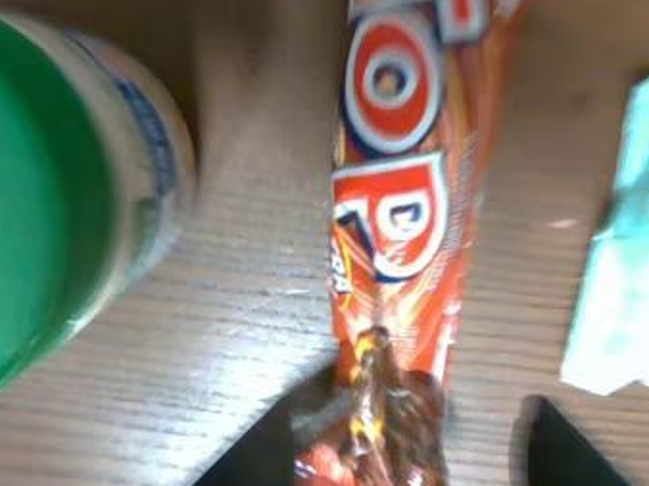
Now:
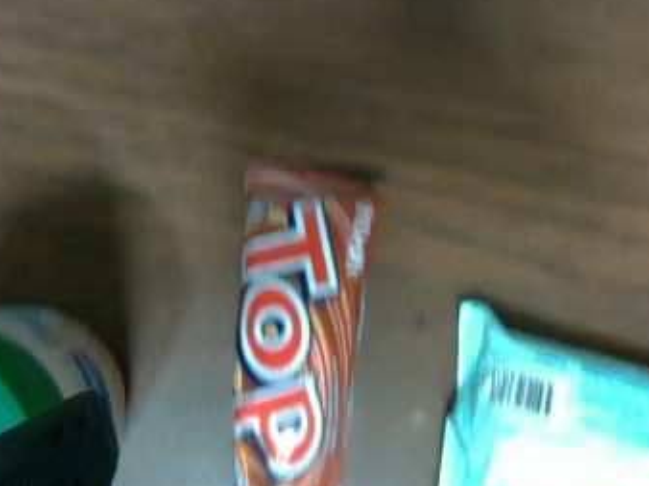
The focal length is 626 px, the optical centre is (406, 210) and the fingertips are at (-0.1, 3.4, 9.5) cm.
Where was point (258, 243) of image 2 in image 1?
out of view
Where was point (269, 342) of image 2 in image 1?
[384, 99]
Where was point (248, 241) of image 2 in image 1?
out of view
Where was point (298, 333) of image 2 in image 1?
[424, 90]
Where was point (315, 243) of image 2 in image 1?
out of view
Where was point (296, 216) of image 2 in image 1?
out of view
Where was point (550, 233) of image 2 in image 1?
out of view
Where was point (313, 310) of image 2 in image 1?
[446, 59]
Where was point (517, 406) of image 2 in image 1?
out of view
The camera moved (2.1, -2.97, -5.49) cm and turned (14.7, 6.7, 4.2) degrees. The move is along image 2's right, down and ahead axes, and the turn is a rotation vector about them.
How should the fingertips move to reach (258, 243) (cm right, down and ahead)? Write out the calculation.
Match in image 1: out of view, so can't triangulate
Depth ≈ 20.6 cm
Right of the camera = (x - centre x) * depth / focal length = (258 - 406) * 20.6 / 626 = -4.9 cm
Down from the camera = (y - centre y) * depth / focal length = (243 - 210) * 20.6 / 626 = 1.1 cm
From the fingertips = (right, down, depth) - fingertips = (-4.9, 1.1, 20.6) - (-0.1, 3.4, 9.5) = (-4.8, -2.3, 11.1) cm
Is that point where the fingertips would close? no
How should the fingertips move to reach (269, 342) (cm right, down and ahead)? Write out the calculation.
Match in image 1: (384, 99)
Lens distortion: small
Without the rotation = (384, 99) rotated by (-14.7, -6.7, -4.2) degrees = (308, 265)
Disparity in y = 265 - 342 = -77 px
Pixels from centre = 265 - 210 = 55 px
Depth = (focal length * move down - pixels from centre * move ahead) / disparity = (626 * (-2.97) - 55 * (-5.49)) / (-77) = (-1859.22 - (-301.95)) / (-77) = -1557.27 / (-77) = 20.2 cm
Right of the camera = (x - centre x) * depth / focal length = (269 - 406) * 20.2 / 626 = -4.4 cm
Down from the camera = (y - centre y) * depth / focal length = (342 - 210) * 20.2 / 626 = 4.3 cm
From the fingertips = (right, down, depth) - fingertips = (-4.4, 4.3, 20.2) - (-0.1, 3.4, 9.5) = (-4.3, 0.9, 10.7) cm
Is that point where the fingertips would close? no
